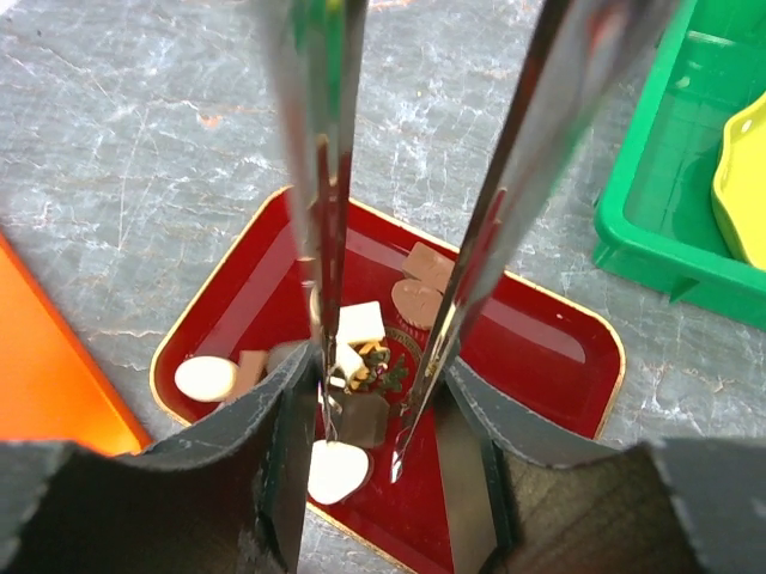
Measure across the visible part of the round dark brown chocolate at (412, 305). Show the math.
Actual size ≈ 2.5 cm
Edge pixels: (405, 321), (424, 283)
Apparent size = sqrt((424 - 405)^2 + (321 - 283)^2) = 42 px
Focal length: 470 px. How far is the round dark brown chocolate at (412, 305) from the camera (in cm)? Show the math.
Distance = focal length * actual size / apparent size = 470 * 2.5 / 42 = 28.0 cm
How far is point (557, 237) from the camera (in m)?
0.31
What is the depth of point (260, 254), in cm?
31.2
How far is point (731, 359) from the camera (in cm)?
27.0
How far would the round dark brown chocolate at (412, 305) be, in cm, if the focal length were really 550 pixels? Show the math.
Distance = focal length * actual size / apparent size = 550 * 2.5 / 42 = 32.7 cm
